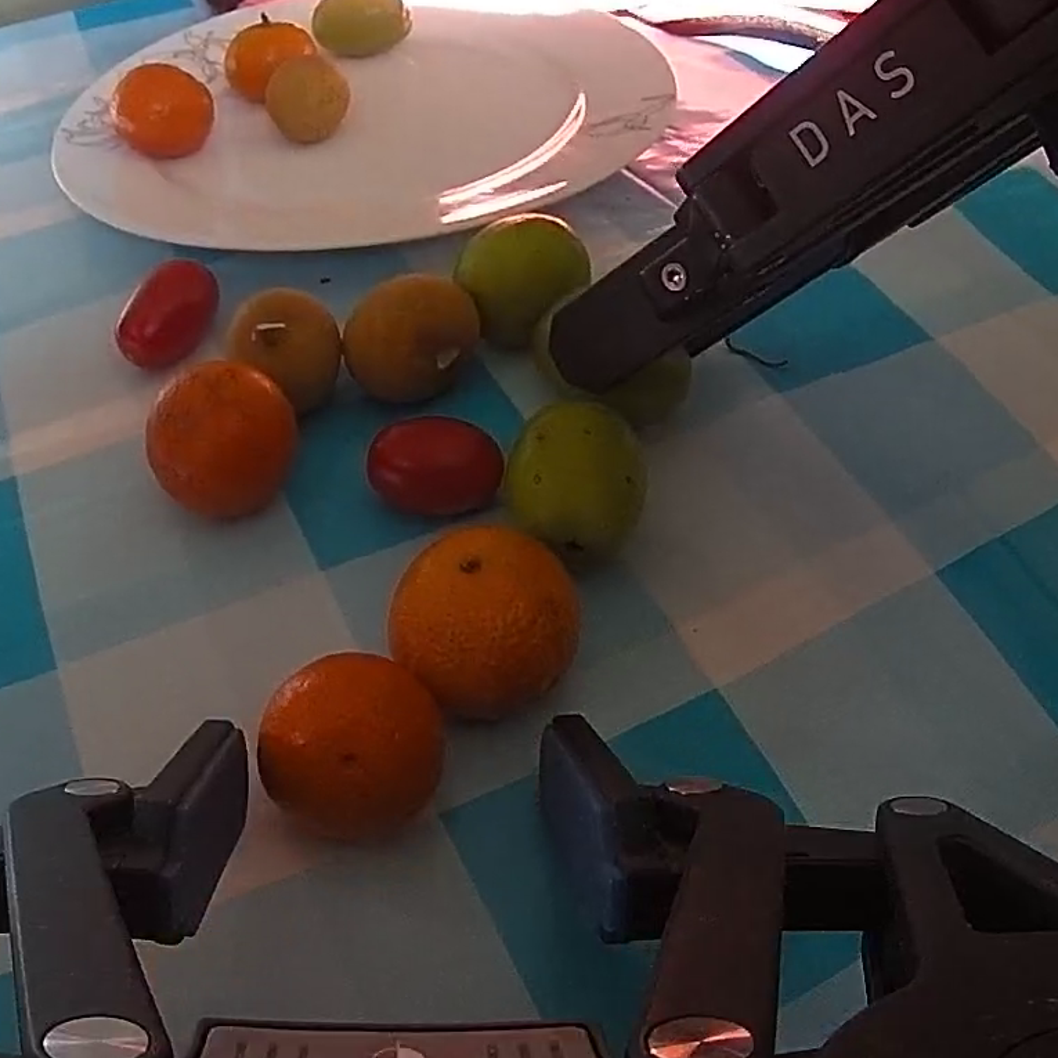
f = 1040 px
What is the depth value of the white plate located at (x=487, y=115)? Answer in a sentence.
The white plate located at (x=487, y=115) lies at roughly 12.5 in from the camera.
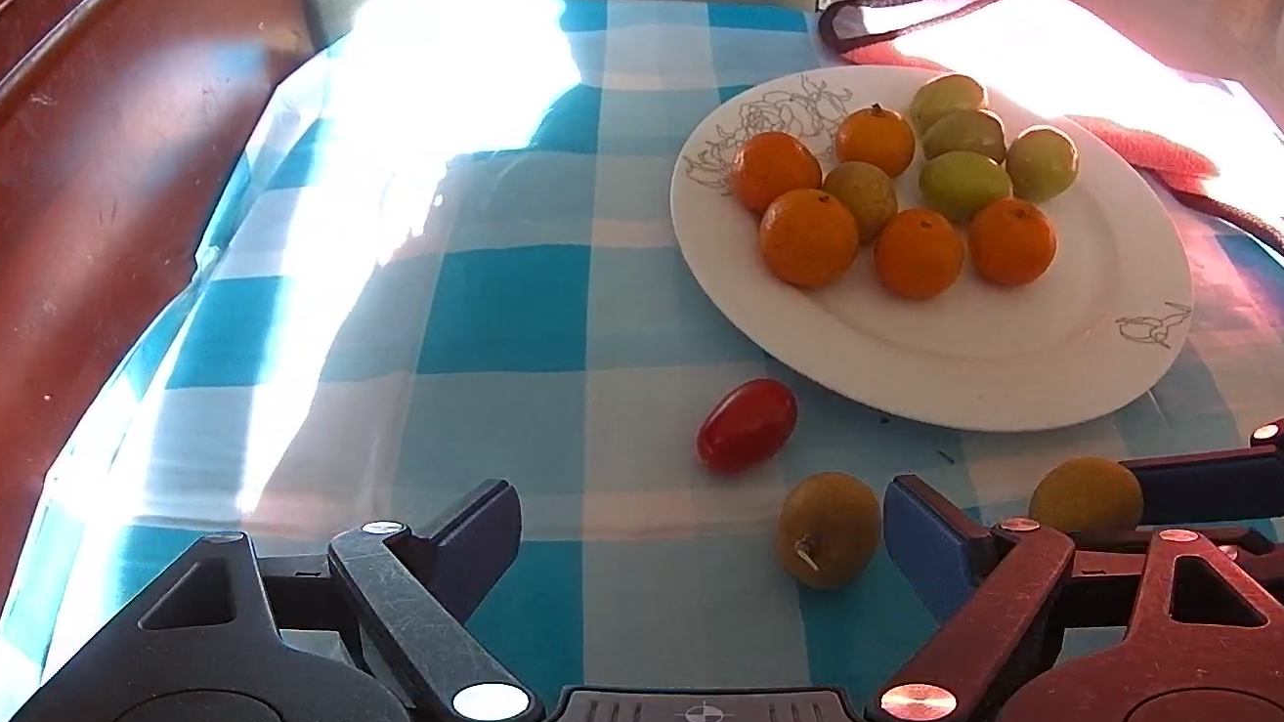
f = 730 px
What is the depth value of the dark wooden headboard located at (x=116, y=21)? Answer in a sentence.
The dark wooden headboard located at (x=116, y=21) lies at roughly 7.6 in from the camera.
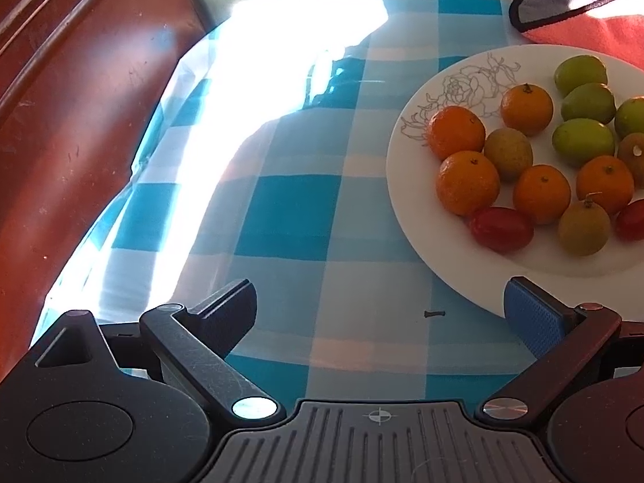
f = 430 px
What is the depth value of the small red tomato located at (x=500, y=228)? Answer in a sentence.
The small red tomato located at (x=500, y=228) lies at roughly 7.7 in from the camera.
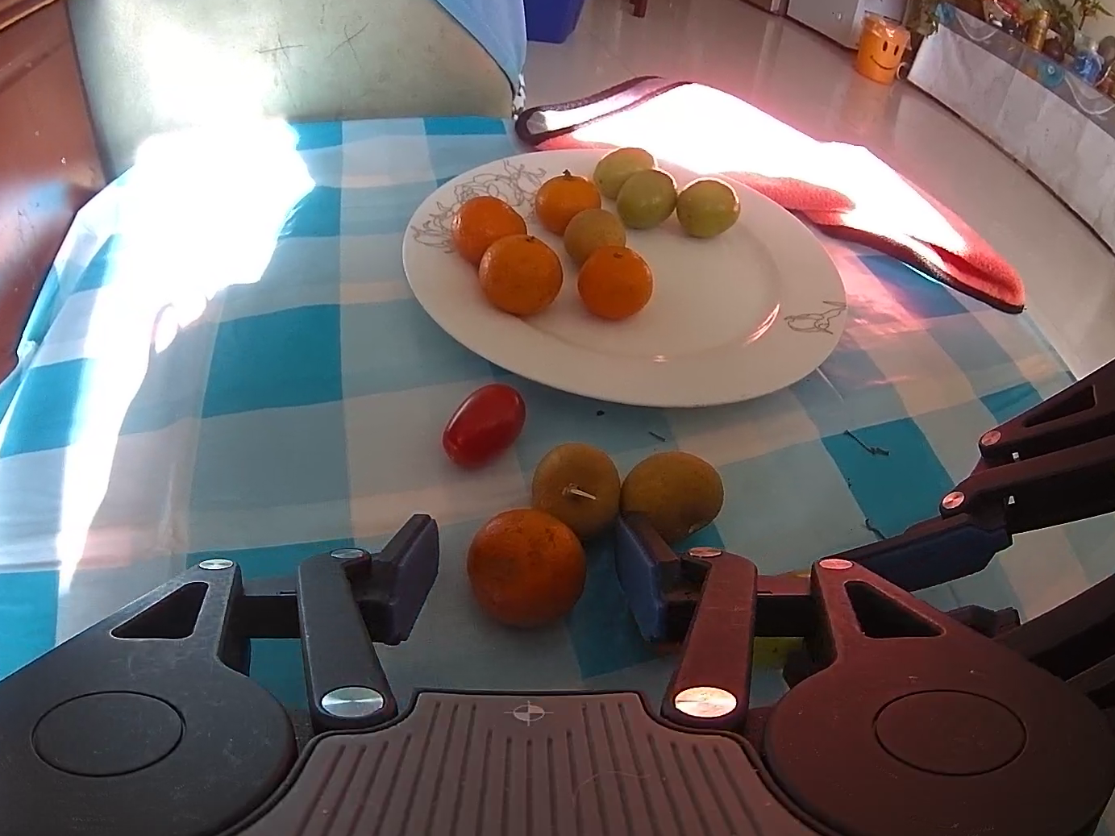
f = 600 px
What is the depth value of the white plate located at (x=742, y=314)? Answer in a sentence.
The white plate located at (x=742, y=314) lies at roughly 9.8 in from the camera.
